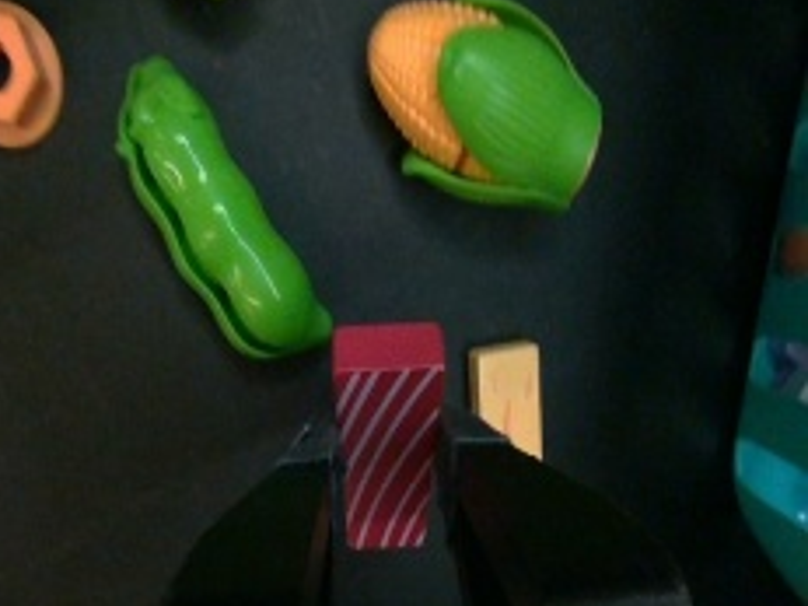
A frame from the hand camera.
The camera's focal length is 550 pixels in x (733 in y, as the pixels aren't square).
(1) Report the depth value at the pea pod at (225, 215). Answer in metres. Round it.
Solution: The distance between the lens and the pea pod at (225, 215) is 0.17m.
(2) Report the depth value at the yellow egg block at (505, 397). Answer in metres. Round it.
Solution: The distance between the lens and the yellow egg block at (505, 397) is 0.21m.
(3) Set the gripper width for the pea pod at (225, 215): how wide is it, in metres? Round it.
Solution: The width across the pea pod at (225, 215) works out to 0.03m.
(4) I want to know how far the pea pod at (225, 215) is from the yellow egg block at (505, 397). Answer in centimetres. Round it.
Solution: The estimated distance from the yellow egg block at (505, 397) to the pea pod at (225, 215) is 11cm.
